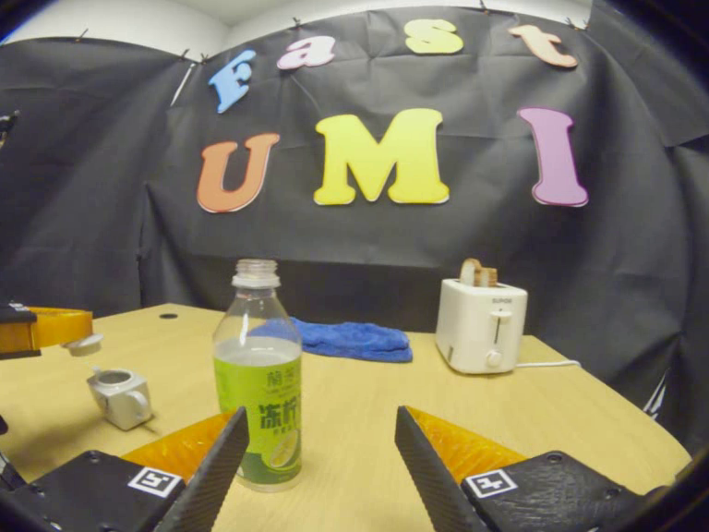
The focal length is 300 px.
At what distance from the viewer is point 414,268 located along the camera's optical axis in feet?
2.33

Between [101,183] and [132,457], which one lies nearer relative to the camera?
[132,457]

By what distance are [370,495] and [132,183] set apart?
1502mm

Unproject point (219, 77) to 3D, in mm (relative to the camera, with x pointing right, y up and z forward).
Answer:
(-637, 1090, 1074)

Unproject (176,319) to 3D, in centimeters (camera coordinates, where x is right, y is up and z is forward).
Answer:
(-51.3, -17.1, 73.2)

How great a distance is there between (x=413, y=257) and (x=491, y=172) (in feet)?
1.05

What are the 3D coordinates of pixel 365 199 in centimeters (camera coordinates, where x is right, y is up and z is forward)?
(3.0, 19.7, 76.1)

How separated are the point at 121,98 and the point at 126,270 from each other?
1041 millimetres

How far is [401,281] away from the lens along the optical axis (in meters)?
0.72

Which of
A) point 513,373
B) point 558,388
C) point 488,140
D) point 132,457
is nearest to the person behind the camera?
point 132,457

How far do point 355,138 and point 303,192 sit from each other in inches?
9.44

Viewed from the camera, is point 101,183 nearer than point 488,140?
No

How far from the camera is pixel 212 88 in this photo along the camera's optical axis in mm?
1068

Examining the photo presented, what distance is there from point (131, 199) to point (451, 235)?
4.321 ft

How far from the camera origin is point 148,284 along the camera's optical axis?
1027 mm

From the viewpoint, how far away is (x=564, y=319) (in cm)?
58.6

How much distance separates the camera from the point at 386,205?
0.74 meters

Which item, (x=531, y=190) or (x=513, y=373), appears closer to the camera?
(x=513, y=373)

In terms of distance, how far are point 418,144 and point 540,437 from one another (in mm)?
766

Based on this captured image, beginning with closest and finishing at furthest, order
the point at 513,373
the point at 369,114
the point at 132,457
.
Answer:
the point at 132,457 < the point at 513,373 < the point at 369,114

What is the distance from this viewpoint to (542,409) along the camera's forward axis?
30.2 cm

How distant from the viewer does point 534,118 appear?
1.970 feet

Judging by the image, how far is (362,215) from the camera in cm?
76.1
